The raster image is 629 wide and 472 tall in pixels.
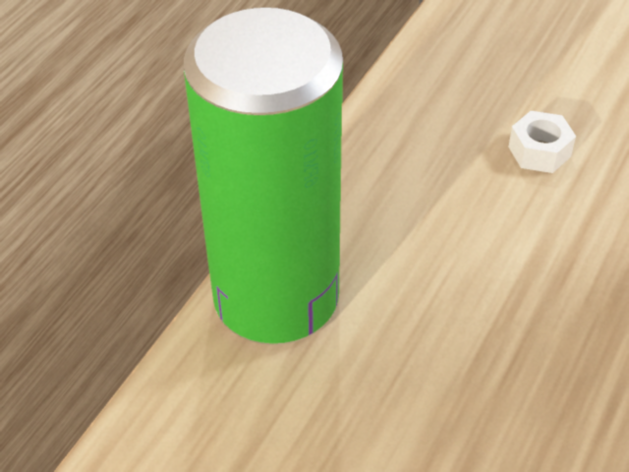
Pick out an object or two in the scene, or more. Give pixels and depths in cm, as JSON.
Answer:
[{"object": "can", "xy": [268, 169], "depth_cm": 36.2}]

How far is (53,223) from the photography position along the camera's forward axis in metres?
0.76

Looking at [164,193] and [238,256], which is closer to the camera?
[238,256]

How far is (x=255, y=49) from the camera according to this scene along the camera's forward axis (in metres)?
0.36

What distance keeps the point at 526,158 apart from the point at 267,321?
0.513ft

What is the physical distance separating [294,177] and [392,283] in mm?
111

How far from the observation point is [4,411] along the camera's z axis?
79.2 centimetres

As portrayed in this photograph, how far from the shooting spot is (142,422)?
0.42 metres

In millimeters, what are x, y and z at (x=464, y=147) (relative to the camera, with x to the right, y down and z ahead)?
(72, -42, 518)

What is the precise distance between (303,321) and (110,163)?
0.41 meters

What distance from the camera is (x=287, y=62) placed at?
1.158 ft

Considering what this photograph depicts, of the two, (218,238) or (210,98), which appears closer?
(210,98)

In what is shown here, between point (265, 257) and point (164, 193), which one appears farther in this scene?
point (164, 193)

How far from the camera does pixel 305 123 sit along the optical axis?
35.2 centimetres

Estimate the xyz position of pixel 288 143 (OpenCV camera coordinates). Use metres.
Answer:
(-0.009, -0.030, 0.355)

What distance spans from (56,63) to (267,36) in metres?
0.37

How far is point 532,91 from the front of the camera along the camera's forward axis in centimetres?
54.4

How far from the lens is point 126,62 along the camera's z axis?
768 millimetres
